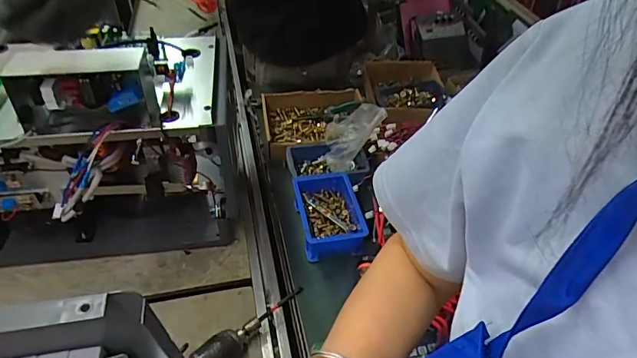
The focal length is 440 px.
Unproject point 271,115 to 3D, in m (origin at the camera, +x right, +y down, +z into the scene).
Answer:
(-0.104, -0.139, 0.966)

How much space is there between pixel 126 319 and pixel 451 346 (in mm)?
186

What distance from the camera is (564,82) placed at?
20.0 centimetres

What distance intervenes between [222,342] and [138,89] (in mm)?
344

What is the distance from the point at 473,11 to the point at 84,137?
7.081ft

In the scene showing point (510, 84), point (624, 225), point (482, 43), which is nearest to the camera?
point (624, 225)

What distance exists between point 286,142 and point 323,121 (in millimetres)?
102

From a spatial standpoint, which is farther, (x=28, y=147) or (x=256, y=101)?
(x=256, y=101)

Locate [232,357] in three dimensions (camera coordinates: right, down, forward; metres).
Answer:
(-0.114, 0.235, 0.577)

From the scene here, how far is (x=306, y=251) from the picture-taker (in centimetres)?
69.6

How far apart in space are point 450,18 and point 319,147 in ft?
5.435

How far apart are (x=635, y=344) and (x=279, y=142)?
0.748m

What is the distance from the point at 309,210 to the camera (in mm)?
748

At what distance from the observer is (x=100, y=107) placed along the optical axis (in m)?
0.553

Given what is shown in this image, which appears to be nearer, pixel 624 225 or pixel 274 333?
pixel 624 225

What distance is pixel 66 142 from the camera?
571mm

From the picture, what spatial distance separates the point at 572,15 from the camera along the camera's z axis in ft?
0.703

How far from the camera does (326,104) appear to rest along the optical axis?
3.231 ft

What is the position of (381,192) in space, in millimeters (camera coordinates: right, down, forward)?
(52, 11, 365)

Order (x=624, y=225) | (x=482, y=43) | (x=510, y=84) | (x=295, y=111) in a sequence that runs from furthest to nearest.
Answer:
(x=482, y=43) → (x=295, y=111) → (x=510, y=84) → (x=624, y=225)

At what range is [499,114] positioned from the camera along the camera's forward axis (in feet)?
0.718

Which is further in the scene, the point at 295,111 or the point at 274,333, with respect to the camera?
the point at 295,111

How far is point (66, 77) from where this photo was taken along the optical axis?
536mm
